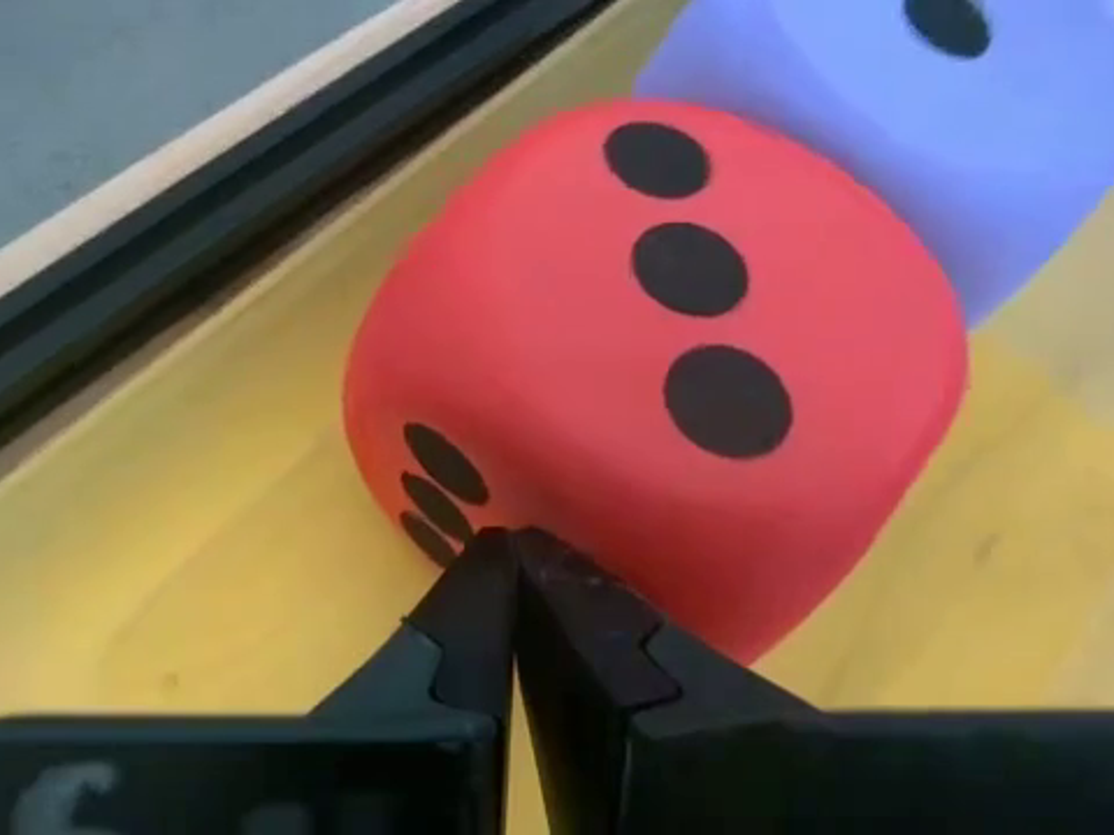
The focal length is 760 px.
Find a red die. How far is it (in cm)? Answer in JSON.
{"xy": [660, 358], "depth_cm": 10.0}
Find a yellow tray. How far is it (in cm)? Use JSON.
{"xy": [179, 571], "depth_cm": 16.9}
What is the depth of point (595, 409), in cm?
9.8
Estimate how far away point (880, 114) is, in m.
0.121
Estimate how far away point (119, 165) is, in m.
1.174
